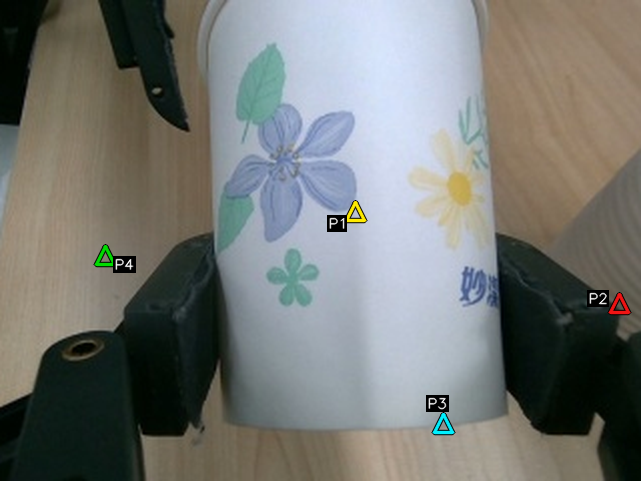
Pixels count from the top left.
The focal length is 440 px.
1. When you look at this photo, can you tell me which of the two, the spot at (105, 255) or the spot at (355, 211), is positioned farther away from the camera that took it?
the spot at (105, 255)
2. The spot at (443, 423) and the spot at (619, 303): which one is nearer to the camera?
the spot at (443, 423)
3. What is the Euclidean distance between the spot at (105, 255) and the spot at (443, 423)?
7.9 in
